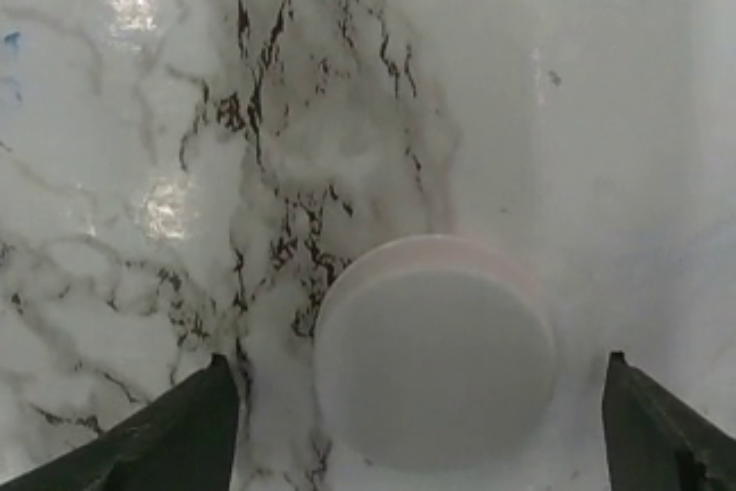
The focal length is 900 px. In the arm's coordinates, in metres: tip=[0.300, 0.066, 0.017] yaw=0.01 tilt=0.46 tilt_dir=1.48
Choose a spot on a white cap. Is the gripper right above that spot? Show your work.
White cap: pixel (435, 333)
Where the gripper would land: (417, 386)
Offset right in the picture ≈ 0.003 m
Offset up in the picture ≈ 0.011 m
Picture right, in the arm's axes = (cos(yaw), sin(yaw)) = (cos(0.01), sin(0.01)) = (1.000, 0.010)
Picture up, in the arm's axes = (-sin(yaw), cos(yaw)) = (-0.010, 1.000)
Move = offset right * picture right + offset up * picture up = 0.003 * (1.000, 0.010) + 0.011 * (-0.010, 1.000) = (0.003, 0.011) m
Goal = tip + move = (0.300, 0.066) + (0.003, 0.011) = (0.303, 0.077) m
Distance to move = sqrt(0.003^2 + 0.011^2) = 0.011 m
Lined up (within 0.02 m)? 0.011 < 0.02, so yes
